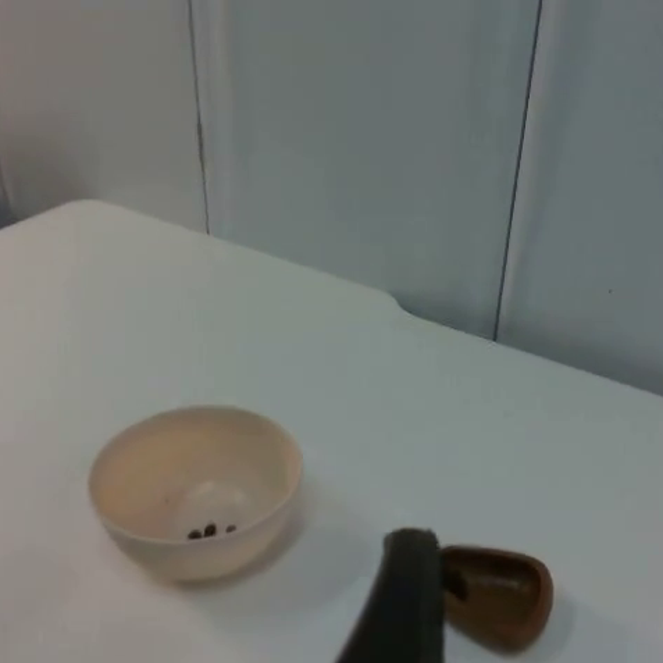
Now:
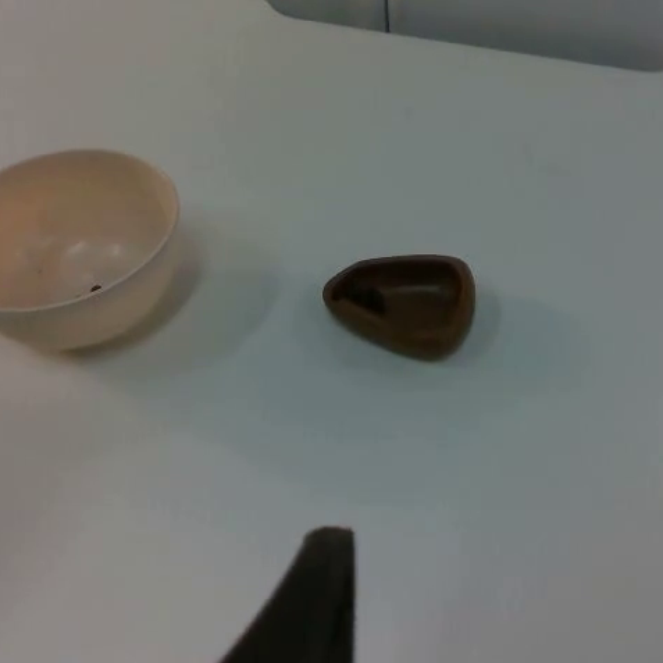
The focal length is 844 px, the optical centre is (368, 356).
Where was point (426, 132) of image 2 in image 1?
[520, 435]
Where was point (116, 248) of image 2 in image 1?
[236, 493]
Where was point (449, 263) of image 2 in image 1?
[532, 563]
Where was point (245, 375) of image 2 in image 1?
[330, 635]
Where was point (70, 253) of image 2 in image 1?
[197, 491]
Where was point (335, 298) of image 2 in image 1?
hidden
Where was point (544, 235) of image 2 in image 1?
[620, 552]
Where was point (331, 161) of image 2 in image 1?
[433, 447]
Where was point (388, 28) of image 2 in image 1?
[496, 338]
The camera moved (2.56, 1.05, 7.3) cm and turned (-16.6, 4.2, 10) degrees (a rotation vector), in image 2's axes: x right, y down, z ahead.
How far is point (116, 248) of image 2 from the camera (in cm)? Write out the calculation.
In image 1: (236, 493)
Lens distortion: small
Corrected for the turn = (236, 493) rotated by (16.6, -4.2, -10) degrees = (178, 275)
Parallax in x = 178 - 116 = 62 px
Pixels from centre = 178 - 368 = -190 px
Depth = (focal length * move right - pixels from centre * move ahead) / parallax = (844 * 2.56 - (-190) * 7.3) / 62 = (2160.64 - (-1387)) / 62 = 3547.64 / 62 = 57.2 cm
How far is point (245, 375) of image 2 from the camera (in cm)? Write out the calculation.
In image 1: (330, 635)
Lens distortion: small
Corrected for the turn = (330, 635) rotated by (16.6, -4.2, -10) degrees = (297, 390)
Parallax in x = 297 - 245 = 52 px
Pixels from centre = 297 - 368 = -71 px
Depth = (focal length * move right - pixels from centre * move ahead) / parallax = (844 * 2.56 - (-71) * 7.3) / 52 = (2160.64 - (-518.3)) / 52 = 2678.94 / 52 = 51.5 cm
